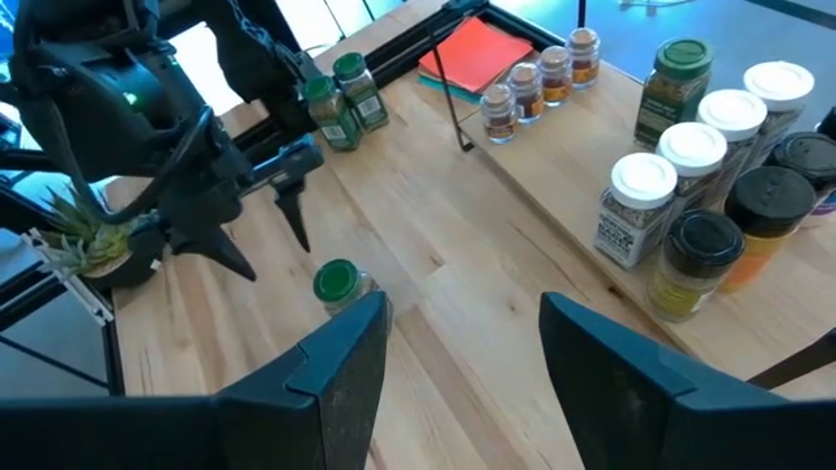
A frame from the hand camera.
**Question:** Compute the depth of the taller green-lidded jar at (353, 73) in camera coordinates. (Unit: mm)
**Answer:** Depth: 567 millimetres.

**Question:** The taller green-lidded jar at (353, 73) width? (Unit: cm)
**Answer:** 4.4 centimetres, roughly.

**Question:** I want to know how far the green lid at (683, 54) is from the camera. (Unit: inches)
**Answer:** About 14.3 inches from the camera.

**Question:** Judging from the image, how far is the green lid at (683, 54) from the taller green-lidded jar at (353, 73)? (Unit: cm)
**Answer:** It's about 38.5 centimetres.

